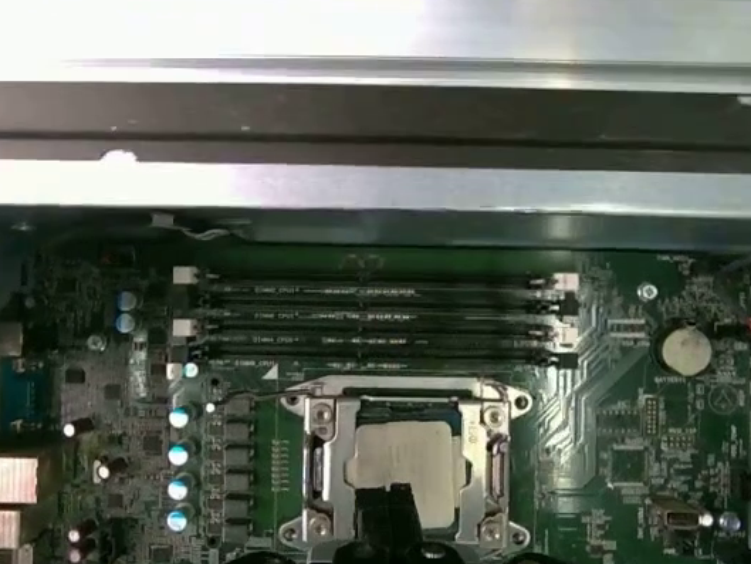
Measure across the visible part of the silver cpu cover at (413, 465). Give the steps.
Actual size ≈ 8.1 cm
Edge pixels: (304, 463), (507, 467)
Size in the image = √((507 − 304)² + (467 − 463)²) = 203 px
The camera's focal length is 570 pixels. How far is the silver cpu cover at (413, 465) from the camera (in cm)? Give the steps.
Distance = focal length × actual size / size in the image = 570 × 8.1 / 203 = 22.7 cm
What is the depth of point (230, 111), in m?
0.083
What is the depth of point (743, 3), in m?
0.259
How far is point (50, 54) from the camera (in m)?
0.260
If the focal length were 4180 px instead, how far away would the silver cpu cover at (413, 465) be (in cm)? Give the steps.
Distance = focal length × actual size / size in the image = 4180 × 8.1 / 203 = 166.8 cm
